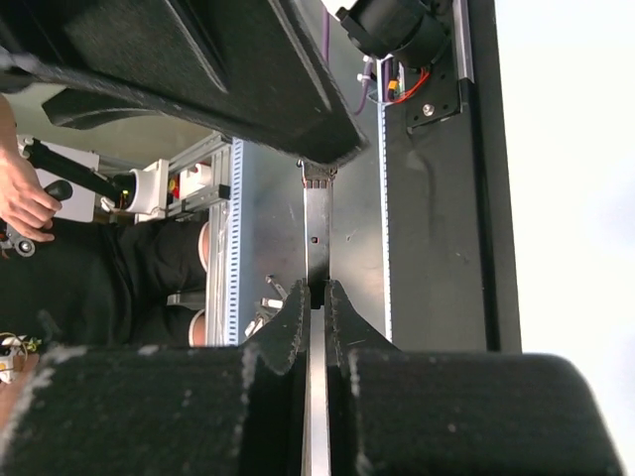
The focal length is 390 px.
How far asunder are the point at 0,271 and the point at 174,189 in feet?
1.232

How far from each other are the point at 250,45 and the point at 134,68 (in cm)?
3.2

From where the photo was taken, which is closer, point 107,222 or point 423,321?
point 423,321

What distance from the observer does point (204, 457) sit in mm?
29

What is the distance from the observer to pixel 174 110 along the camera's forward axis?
0.350 ft

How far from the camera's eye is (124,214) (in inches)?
36.41

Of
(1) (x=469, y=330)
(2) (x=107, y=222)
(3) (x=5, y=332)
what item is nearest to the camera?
(1) (x=469, y=330)

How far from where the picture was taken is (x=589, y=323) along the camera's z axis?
349mm

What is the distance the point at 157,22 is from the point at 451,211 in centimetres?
41.4

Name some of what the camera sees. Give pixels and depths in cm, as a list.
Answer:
- plug (317,238): 13.8 cm

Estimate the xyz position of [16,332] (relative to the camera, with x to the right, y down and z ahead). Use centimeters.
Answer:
(-61.1, 18.4, 76.7)

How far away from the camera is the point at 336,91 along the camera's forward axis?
4.00 inches

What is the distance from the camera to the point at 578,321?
1.166ft

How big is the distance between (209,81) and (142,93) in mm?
18

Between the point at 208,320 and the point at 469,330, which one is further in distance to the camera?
the point at 208,320

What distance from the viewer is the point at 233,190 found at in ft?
2.621

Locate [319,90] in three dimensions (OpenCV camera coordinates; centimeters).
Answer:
(-0.1, -4.0, 10.2)

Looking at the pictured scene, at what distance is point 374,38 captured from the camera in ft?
1.363
